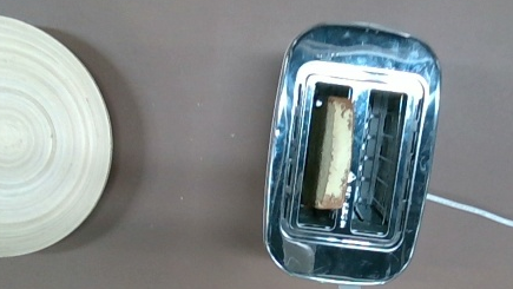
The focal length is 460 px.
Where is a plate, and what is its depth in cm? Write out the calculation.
Location: (20, 126)
Edge pixels: (21, 21), (21, 254)
Span in pixels = 254 - 21 = 233 px
Actual span ≈ 28.9 cm
Depth = focal length × actual span / span in pixels = 460 × 28.9 / 233 = 57.1 cm
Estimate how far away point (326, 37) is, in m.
0.416
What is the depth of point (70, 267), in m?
0.630
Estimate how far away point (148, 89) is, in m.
0.599
